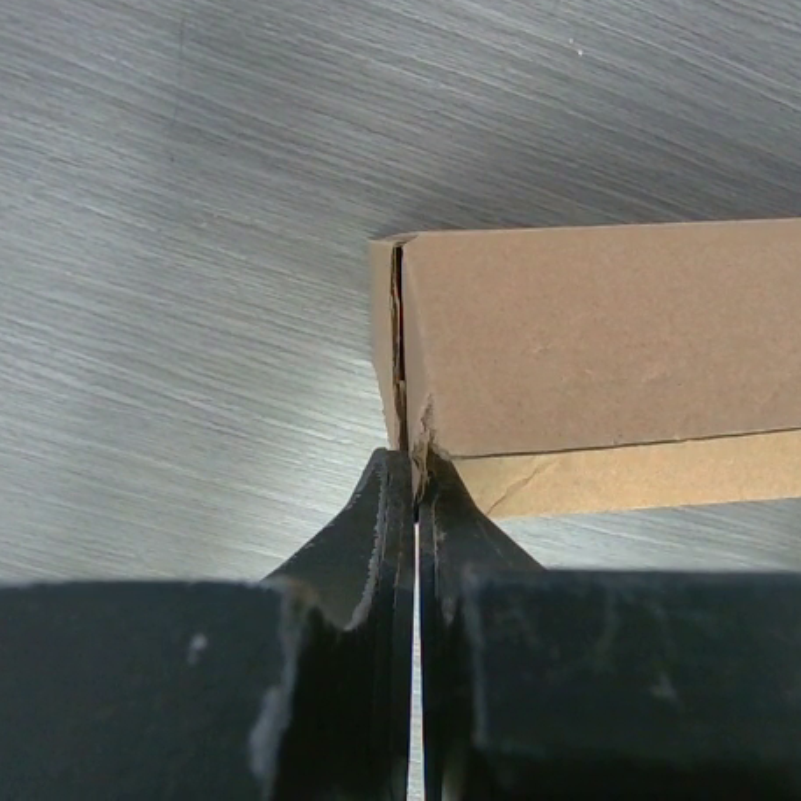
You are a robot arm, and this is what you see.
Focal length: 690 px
* **the box seen at (616, 367) left-right relation to gripper:** right
* **forward reach from the gripper tips to the box seen at (616, 367) (millimeters):** 17
